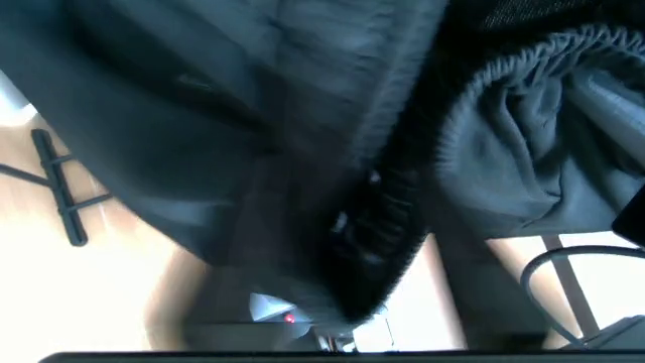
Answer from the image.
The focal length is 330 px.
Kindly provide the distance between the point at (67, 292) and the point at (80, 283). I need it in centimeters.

4.4 centimeters

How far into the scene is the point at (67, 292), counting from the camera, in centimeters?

106.5 centimeters

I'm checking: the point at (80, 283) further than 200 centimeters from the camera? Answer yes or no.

no

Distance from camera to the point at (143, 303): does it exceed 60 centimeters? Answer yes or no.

yes

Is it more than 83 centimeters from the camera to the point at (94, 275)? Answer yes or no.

yes

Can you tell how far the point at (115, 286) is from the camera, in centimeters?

110.1 centimeters

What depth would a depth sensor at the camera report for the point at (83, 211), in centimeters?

111.3 centimeters

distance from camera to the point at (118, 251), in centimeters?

112.0 centimeters

